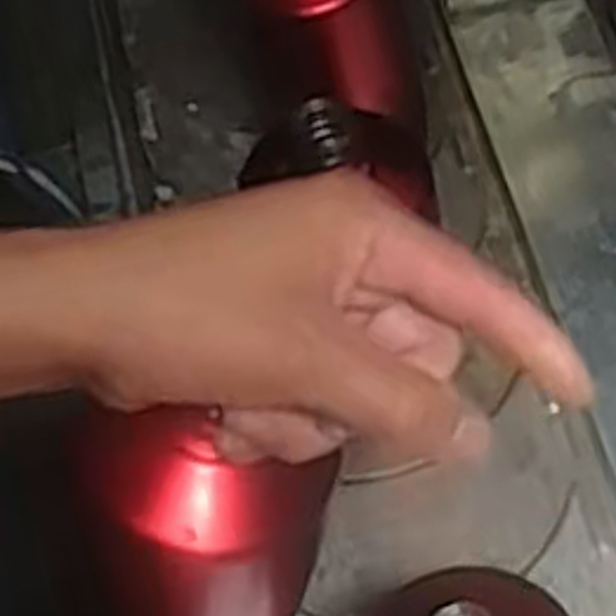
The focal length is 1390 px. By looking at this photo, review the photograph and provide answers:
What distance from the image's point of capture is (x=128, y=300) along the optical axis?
13.99 inches

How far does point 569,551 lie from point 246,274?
1.100ft

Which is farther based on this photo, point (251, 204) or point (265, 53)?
point (265, 53)

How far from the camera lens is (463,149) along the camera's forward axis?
2.473 feet

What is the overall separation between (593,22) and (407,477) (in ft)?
0.970

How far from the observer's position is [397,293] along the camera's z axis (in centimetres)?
37.6

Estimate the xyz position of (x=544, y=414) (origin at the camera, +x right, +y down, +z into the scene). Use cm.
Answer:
(11.7, 5.3, 68.5)

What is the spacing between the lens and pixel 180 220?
14.34 inches

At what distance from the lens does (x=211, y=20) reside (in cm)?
79.1

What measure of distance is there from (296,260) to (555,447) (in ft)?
1.146

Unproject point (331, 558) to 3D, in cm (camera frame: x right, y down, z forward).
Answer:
(1.2, 11.7, 65.9)

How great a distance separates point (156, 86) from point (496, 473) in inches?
12.26

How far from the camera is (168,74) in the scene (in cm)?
81.1

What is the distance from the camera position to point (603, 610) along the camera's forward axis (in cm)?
62.3

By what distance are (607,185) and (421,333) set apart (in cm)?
38.1

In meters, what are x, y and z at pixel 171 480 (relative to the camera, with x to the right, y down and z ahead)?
(-0.038, 0.048, 0.401)

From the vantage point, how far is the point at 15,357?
36.3cm

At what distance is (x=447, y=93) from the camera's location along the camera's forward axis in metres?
0.786

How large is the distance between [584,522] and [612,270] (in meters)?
0.135
